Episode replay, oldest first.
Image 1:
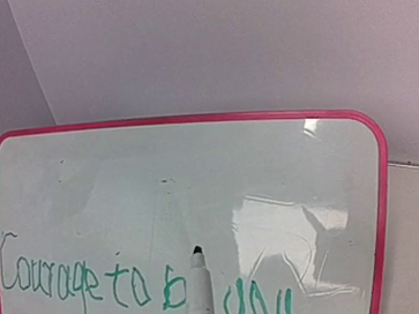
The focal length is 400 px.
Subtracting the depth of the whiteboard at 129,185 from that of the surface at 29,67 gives 63.2 centimetres.
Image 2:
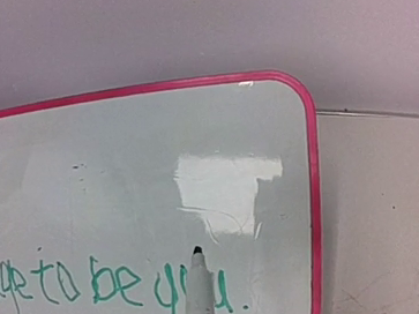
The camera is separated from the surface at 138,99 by 24.0 centimetres.
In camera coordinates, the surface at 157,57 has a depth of 65.6 centimetres.
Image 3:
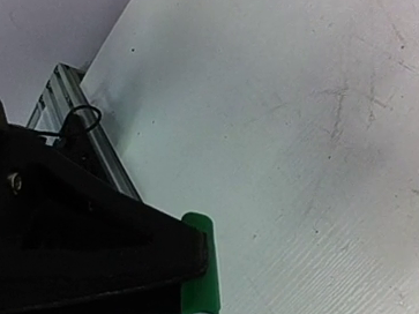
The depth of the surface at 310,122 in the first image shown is 25.1 centimetres.
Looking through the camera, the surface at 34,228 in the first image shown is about 33.3 centimetres away.
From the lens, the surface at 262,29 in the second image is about 57.0 centimetres away.
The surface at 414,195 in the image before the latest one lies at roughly 43.6 centimetres from the camera.
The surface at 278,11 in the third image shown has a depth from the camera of 34.9 centimetres.
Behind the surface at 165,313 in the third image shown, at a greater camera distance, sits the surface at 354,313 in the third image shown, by 13.6 centimetres.
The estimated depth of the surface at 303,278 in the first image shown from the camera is 24.4 centimetres.
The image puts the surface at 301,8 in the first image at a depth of 55.5 centimetres.
